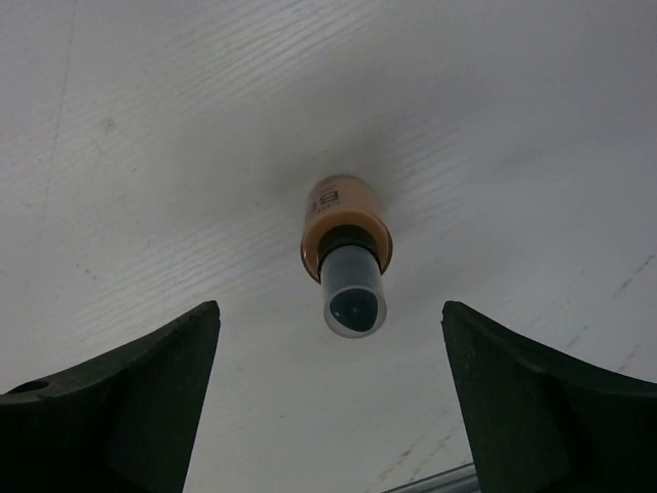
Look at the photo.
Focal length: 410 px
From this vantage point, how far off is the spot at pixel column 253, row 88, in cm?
17.9 centimetres.
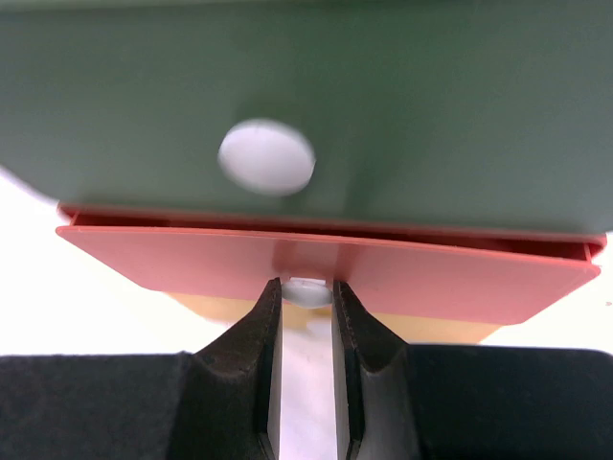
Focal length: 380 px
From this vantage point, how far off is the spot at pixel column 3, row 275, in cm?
29.8 centimetres.
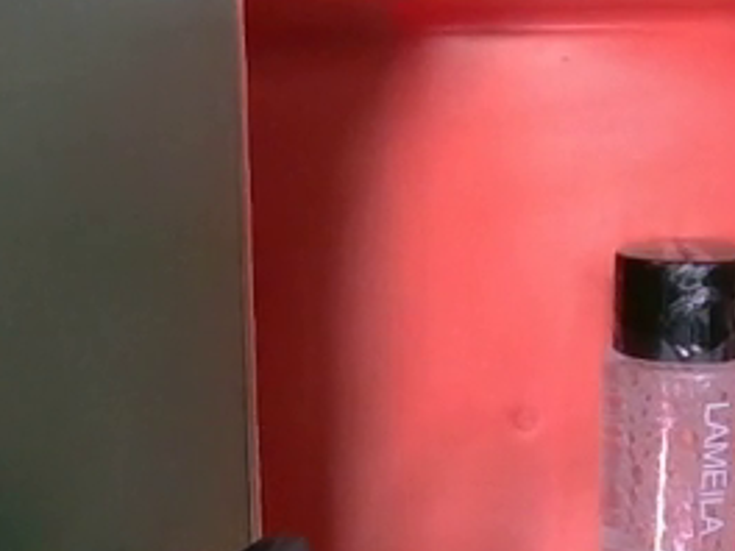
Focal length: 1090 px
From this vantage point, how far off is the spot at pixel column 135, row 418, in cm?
15.0 centimetres.
